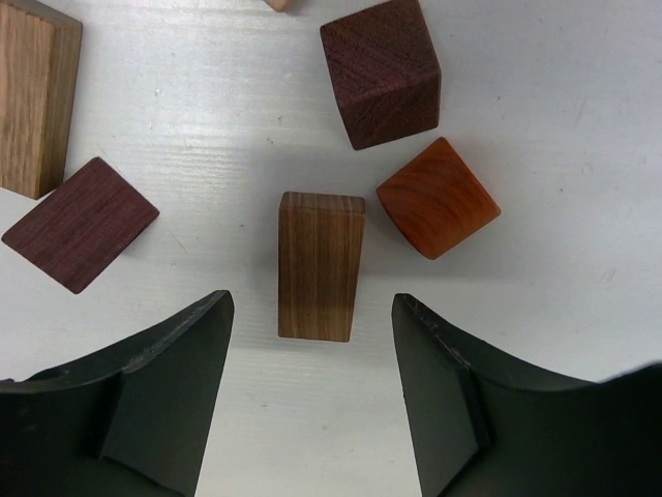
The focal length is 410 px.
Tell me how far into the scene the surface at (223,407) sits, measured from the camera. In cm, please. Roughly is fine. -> Its depth is about 21 cm.
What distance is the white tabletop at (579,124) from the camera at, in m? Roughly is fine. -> The depth is 0.13 m.
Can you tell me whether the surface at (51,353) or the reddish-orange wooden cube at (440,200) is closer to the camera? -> The nearer one is the reddish-orange wooden cube at (440,200).
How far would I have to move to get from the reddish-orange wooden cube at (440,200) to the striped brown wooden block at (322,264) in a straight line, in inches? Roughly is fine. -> approx 2 in
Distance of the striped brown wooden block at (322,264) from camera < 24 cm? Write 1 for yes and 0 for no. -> 1
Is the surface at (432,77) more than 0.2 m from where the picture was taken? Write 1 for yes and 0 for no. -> 0
